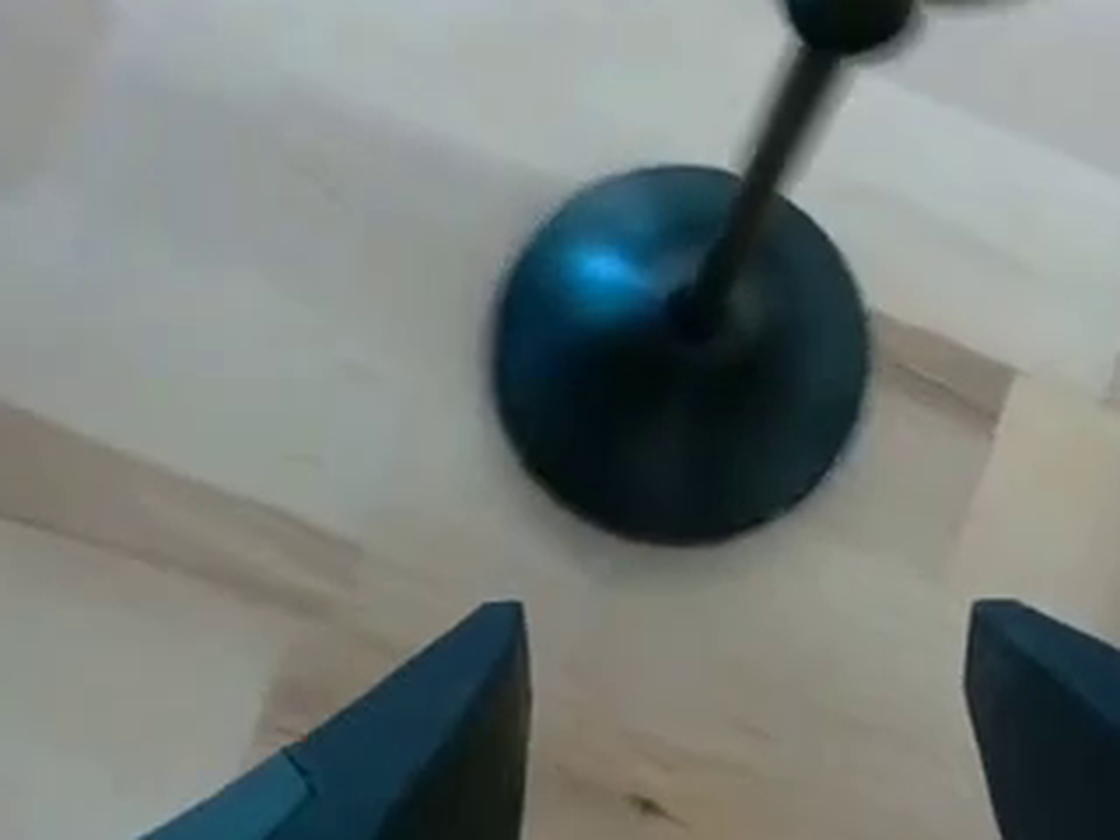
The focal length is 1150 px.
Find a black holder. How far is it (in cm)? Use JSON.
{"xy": [715, 316], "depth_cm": 17.7}
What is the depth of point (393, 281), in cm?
20.7
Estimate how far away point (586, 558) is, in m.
0.204
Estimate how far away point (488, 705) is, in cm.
8.5
